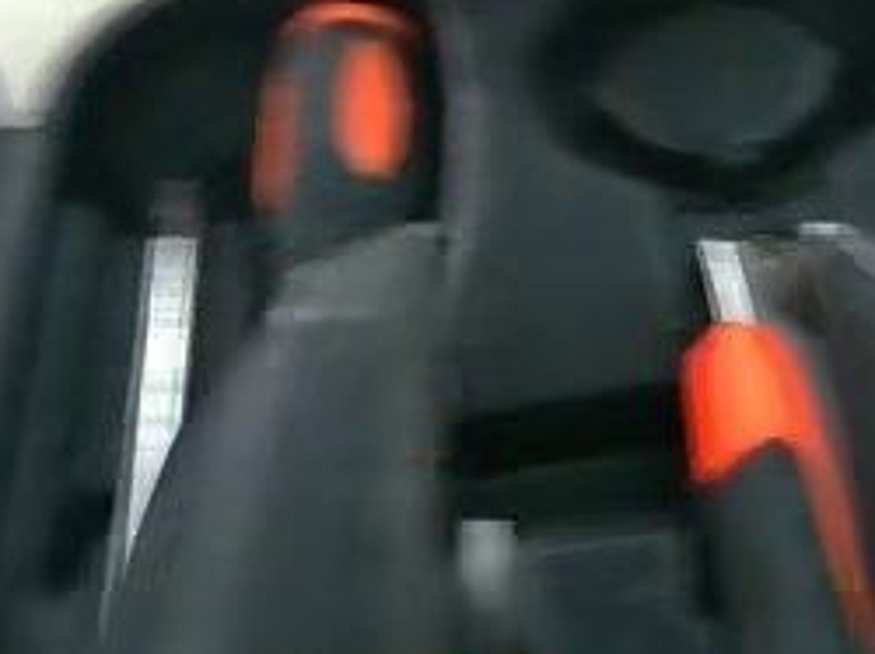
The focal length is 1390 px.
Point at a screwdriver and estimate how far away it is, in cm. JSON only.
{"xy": [344, 162], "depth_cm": 19.9}
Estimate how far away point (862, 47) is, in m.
0.208
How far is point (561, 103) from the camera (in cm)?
20.6
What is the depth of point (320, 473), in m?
0.068
